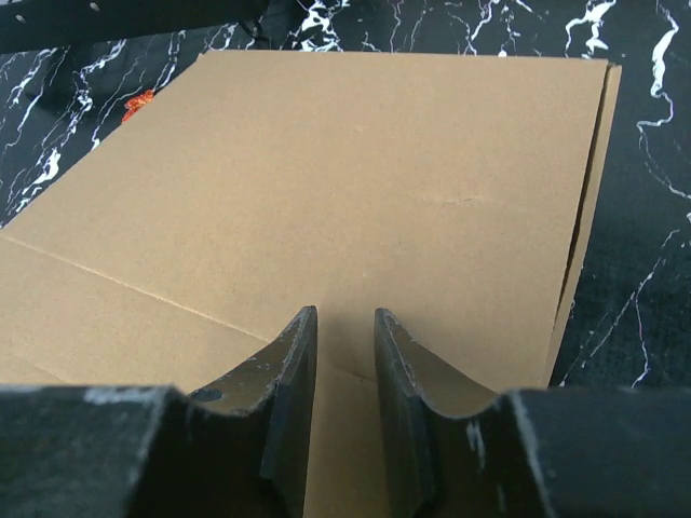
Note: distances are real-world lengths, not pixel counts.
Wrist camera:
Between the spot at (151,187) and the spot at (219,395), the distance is 16.7 centimetres.
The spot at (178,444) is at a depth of 3.9 centimetres.
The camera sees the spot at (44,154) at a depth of 44.2 centimetres.
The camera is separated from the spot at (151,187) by 21.1 centimetres.
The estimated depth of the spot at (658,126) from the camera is 24.0 centimetres.
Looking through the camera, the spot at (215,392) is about 7.7 centimetres away.
